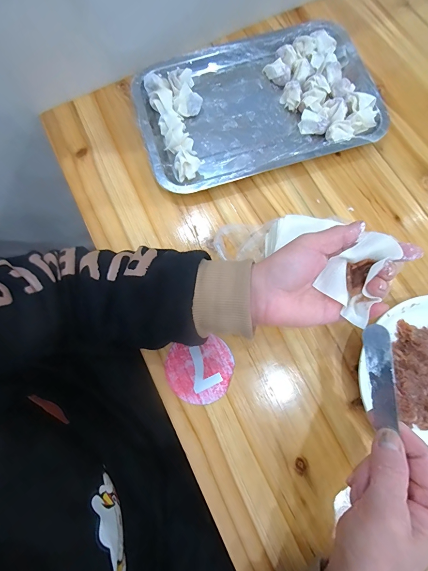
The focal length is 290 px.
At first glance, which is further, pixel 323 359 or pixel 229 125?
pixel 229 125

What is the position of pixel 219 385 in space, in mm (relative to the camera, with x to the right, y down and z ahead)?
(5, 108, 316)

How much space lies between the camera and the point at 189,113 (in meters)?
0.390

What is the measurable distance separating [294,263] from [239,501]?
0.780 feet

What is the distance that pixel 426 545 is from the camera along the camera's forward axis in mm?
186

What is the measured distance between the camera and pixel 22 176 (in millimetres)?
484

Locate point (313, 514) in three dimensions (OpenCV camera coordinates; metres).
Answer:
(0.096, 0.220, 0.282)

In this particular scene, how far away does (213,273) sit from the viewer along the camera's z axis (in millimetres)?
260

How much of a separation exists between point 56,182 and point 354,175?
481 millimetres

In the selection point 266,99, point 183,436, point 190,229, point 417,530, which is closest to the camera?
point 417,530

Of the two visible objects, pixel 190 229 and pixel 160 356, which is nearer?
pixel 160 356

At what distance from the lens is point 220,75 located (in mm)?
407

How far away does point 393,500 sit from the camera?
19.5cm

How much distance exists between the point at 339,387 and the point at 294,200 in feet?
0.744

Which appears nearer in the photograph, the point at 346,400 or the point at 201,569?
the point at 346,400

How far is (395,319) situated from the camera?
31.2cm

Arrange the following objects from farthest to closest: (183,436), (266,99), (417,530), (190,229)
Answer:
(266,99) → (190,229) → (183,436) → (417,530)

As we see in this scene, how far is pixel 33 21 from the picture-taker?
0.318m

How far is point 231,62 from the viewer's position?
41.1 cm

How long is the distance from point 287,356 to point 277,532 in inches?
6.55

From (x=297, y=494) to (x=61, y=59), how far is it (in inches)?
22.09

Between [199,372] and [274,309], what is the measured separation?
122 mm

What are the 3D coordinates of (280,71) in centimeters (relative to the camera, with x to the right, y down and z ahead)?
(8.9, -28.7, 39.2)
